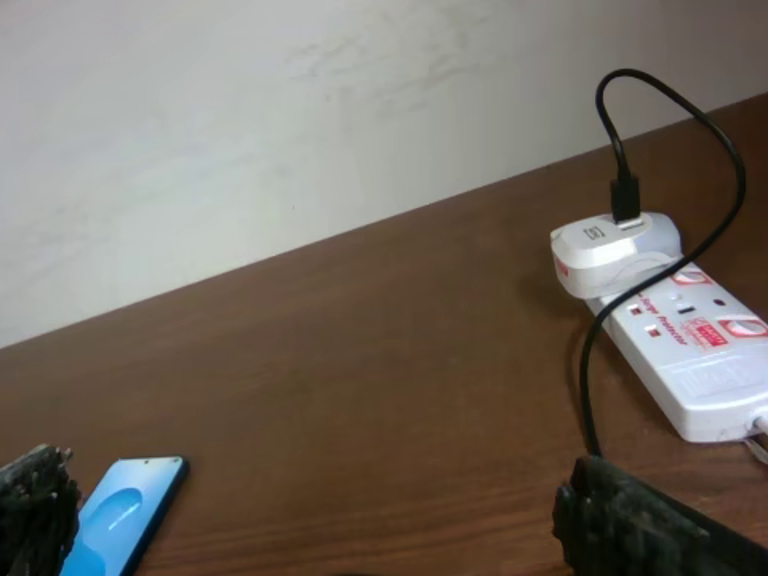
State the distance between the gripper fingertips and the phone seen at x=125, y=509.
0.313 metres
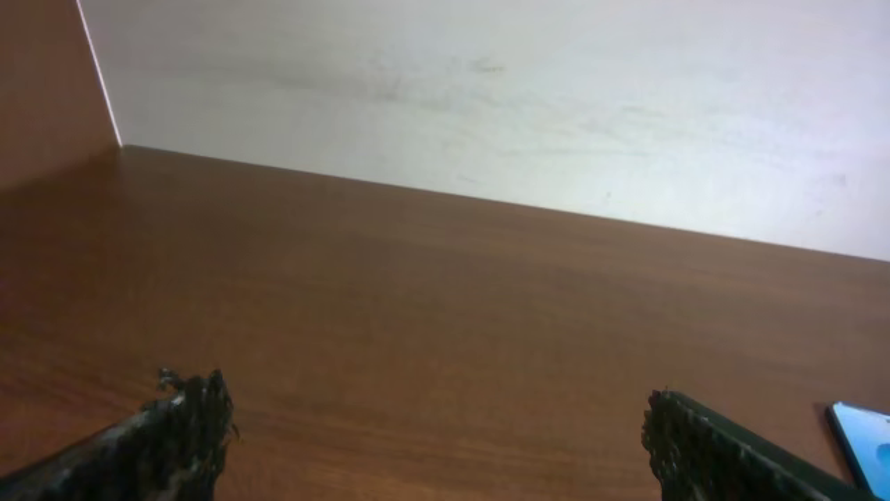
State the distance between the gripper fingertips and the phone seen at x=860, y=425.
0.393 metres
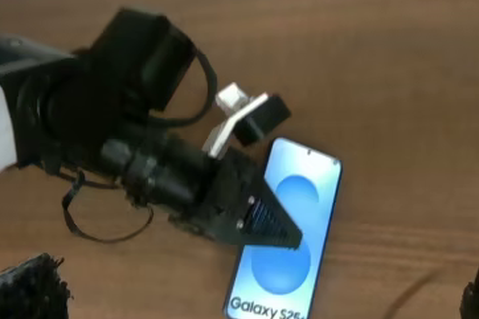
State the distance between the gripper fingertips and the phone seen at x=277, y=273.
0.296 metres
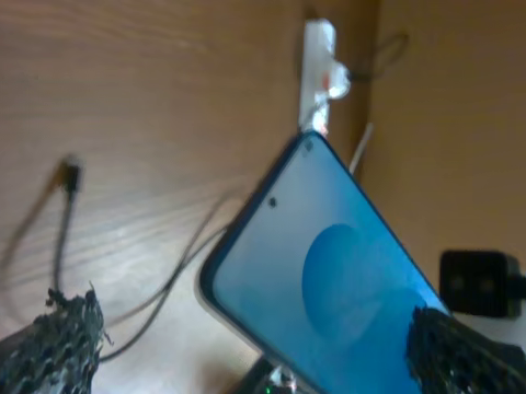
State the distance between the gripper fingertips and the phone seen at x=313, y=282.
0.042 metres
